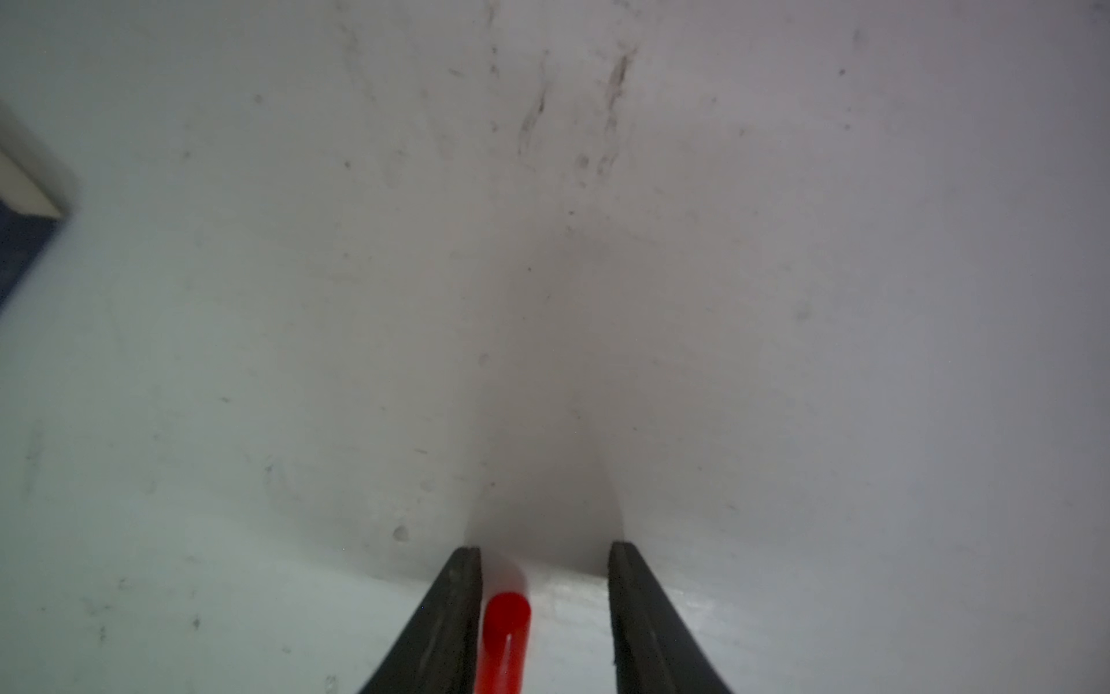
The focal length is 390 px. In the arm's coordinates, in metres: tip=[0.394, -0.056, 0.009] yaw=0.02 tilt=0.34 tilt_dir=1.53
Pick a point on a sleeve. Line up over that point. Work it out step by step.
Sleeve: at (506, 630)
Going straight down, the gripper lands at: (549, 560)
Error right in the picture ≈ -0.010 m
Error up in the picture ≈ -0.015 m
Picture right, in the arm's axes = (cos(yaw), sin(yaw)) = (cos(0.02), sin(0.02)) = (1.000, 0.020)
Picture up, in the arm's axes = (-sin(yaw), cos(yaw)) = (-0.020, 1.000)
Move = error right * picture right + error up * picture up = -0.010 * (1.000, 0.020) + (-0.015) * (-0.020, 1.000) = (-0.010, -0.015) m
Goal = tip + move = (0.394, -0.056) + (-0.010, -0.015) = (0.384, -0.071) m
Length of the move = sqrt((-0.010)^2 + (-0.015)^2) = 0.018 m
Lined up to begin with (within 0.02 m)? 0.018 < 0.02, so yes
